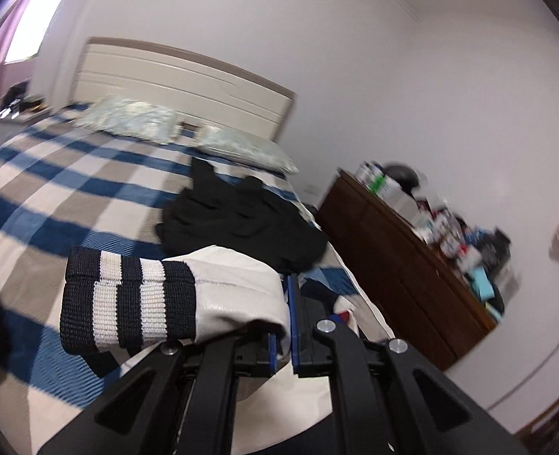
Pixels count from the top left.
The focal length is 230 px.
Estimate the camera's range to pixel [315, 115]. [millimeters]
1743 millimeters.

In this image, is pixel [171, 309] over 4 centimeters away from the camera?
Yes.

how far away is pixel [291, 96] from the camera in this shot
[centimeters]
159.1 centimeters.

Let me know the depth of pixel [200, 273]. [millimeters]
79 millimeters.

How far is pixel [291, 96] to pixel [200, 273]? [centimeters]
183.7 centimeters.

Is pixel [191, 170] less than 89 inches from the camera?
Yes.

